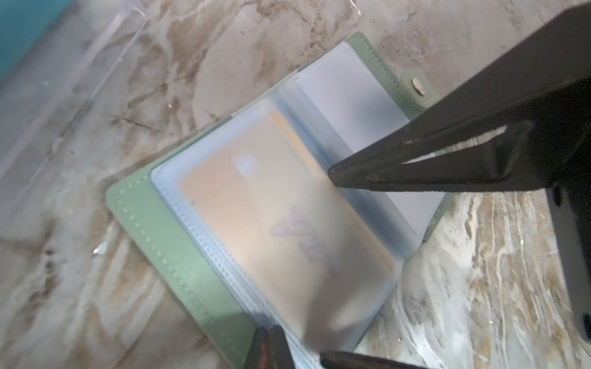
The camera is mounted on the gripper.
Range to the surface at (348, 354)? 0.088 m
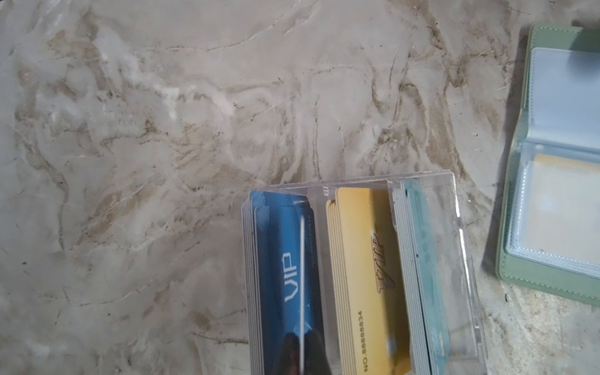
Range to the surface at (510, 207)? 0.187 m
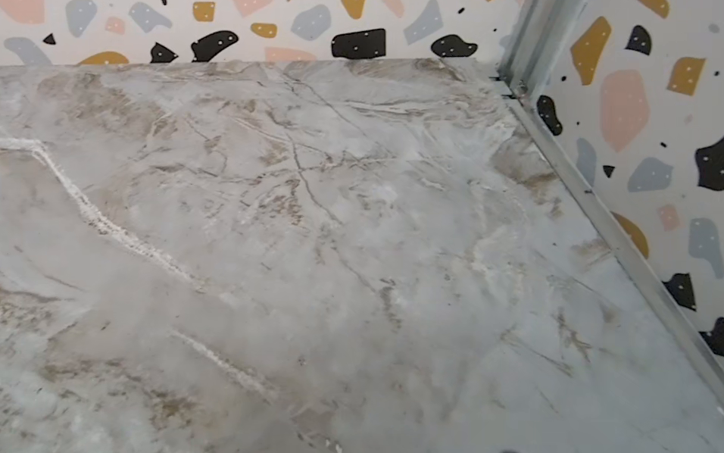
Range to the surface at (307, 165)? 0.395 m
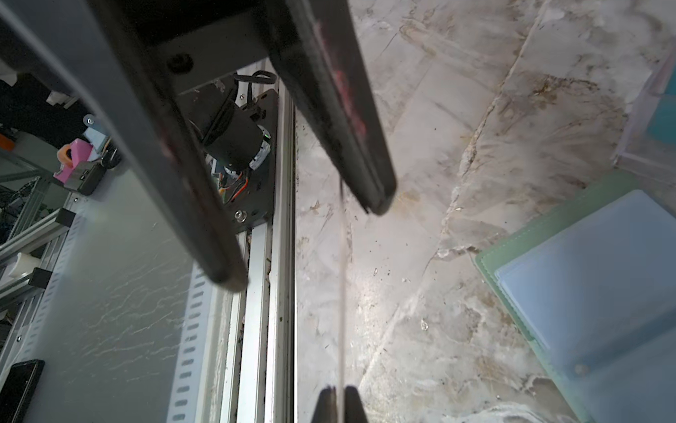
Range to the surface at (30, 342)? 0.514 m
